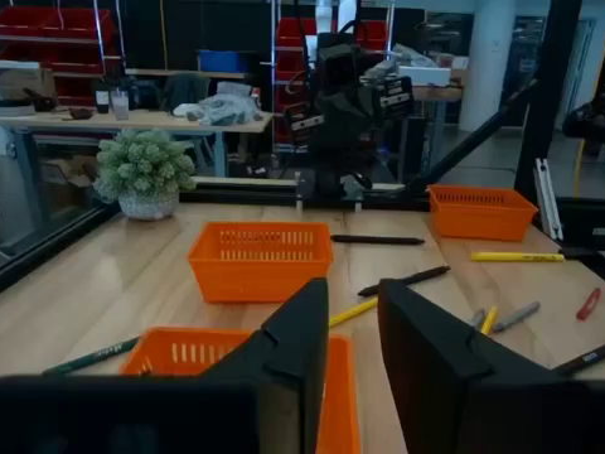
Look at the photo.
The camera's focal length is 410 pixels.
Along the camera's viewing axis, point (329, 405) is 0.3 meters out.
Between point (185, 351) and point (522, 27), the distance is 5.3 meters.
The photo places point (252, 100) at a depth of 2.4 meters.
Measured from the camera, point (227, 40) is 4.1 meters away.
